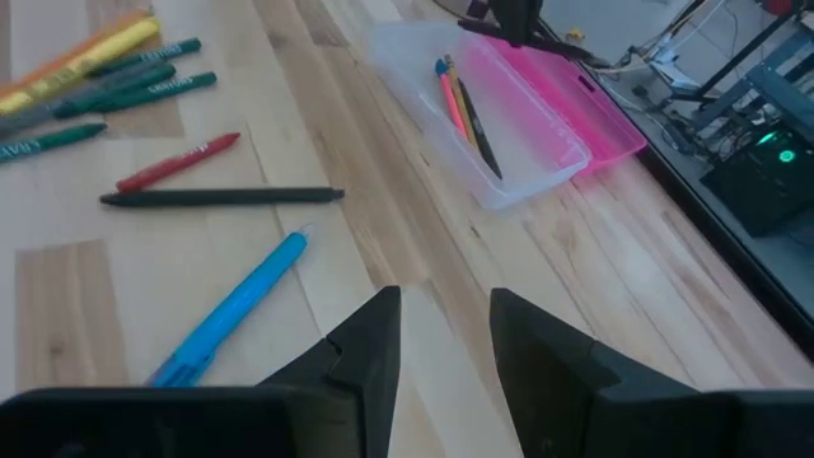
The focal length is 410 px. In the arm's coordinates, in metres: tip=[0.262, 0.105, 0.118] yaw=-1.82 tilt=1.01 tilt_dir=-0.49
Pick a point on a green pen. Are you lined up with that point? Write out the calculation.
Green pen: pixel (29, 146)
Where the gripper would land, going straight down: (330, 407)
Gap right in the picture ≈ -0.188 m
Gap up in the picture ≈ 0.124 m
Picture right, in the arm's axes = (cos(yaw), sin(yaw)) = (cos(-1.82), sin(-1.82)) = (-0.247, -0.969)
Picture up, in the arm's axes = (-sin(yaw), cos(yaw)) = (0.969, -0.247)
Move = gap right * picture right + gap up * picture up = -0.188 * (-0.247, -0.969) + 0.124 * (0.969, -0.247) = (0.167, 0.152) m
Goal = tip + move = (0.262, 0.105) + (0.167, 0.152) = (0.429, 0.257) m
Length of the move = sqrt(0.167^2 + 0.152^2) = 0.226 m
Lined up (within 0.02 m)? 0.226 >= 0.02, so no
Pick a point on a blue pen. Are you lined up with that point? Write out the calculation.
Blue pen: pixel (182, 369)
Where the gripper would land, going straight down: (330, 407)
Gap right in the picture ≈ -0.074 m
Gap up in the picture ≈ 0.008 m
Picture right, in the arm's axes = (cos(yaw), sin(yaw)) = (cos(-1.82), sin(-1.82)) = (-0.247, -0.969)
Picture up, in the arm's axes = (-sin(yaw), cos(yaw)) = (0.969, -0.247)
Move = gap right * picture right + gap up * picture up = -0.074 * (-0.247, -0.969) + 0.008 * (0.969, -0.247) = (0.026, 0.070) m
Goal = tip + move = (0.262, 0.105) + (0.026, 0.070) = (0.288, 0.175) m
Length of the move = sqrt(0.026^2 + 0.070^2) = 0.075 m
Lined up (within 0.02 m)? 0.075 >= 0.02, so no
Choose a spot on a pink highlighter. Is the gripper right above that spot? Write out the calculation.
Pink highlighter: pixel (441, 69)
Where the gripper would land, going straight down: (330, 407)
Gap right in the picture ≈ 0.078 m
Gap up in the picture ≈ 0.337 m
Picture right, in the arm's axes = (cos(yaw), sin(yaw)) = (cos(-1.82), sin(-1.82)) = (-0.247, -0.969)
Picture up, in the arm's axes = (-sin(yaw), cos(yaw)) = (0.969, -0.247)
Move = gap right * picture right + gap up * picture up = 0.078 * (-0.247, -0.969) + 0.337 * (0.969, -0.247) = (0.307, -0.159) m
Goal = tip + move = (0.262, 0.105) + (0.307, -0.159) = (0.569, -0.054) m
Length of the move = sqrt(0.307^2 + (-0.159)^2) = 0.346 m
Lined up (within 0.02 m)? 0.346 >= 0.02, so no
